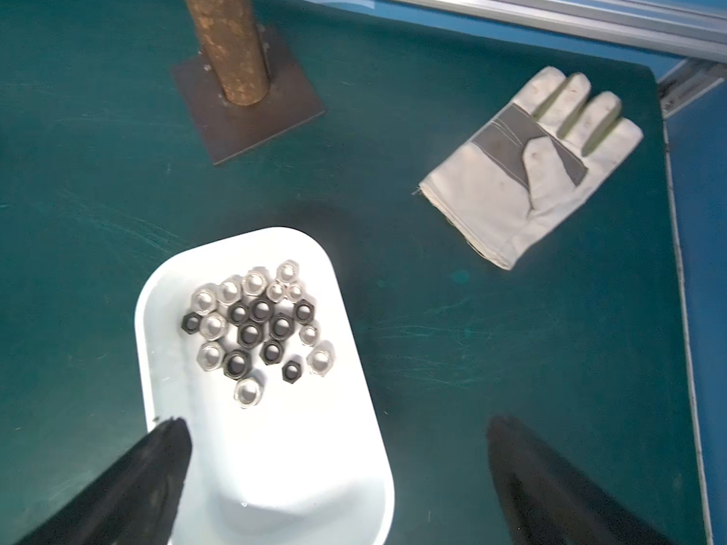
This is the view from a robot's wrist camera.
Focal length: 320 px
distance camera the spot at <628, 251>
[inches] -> approximately 16.0 in
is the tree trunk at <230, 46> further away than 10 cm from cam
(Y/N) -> Y
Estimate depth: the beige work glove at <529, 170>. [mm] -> approximately 400 mm
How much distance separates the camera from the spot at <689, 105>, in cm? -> approximately 43.2 cm
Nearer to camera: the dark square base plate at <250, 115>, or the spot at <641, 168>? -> the dark square base plate at <250, 115>
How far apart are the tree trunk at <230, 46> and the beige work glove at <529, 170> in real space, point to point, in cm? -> approximately 34.8 cm
